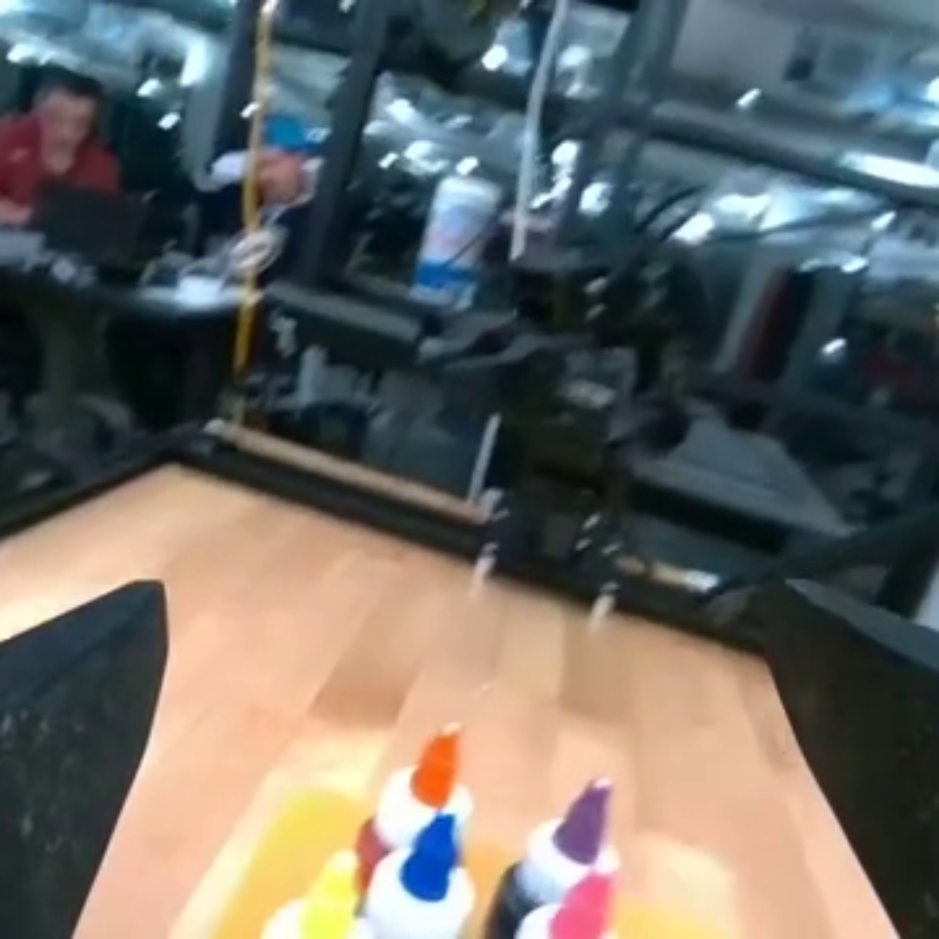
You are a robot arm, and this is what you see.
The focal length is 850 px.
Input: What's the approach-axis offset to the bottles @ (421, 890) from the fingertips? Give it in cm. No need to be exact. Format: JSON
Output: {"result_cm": 9}
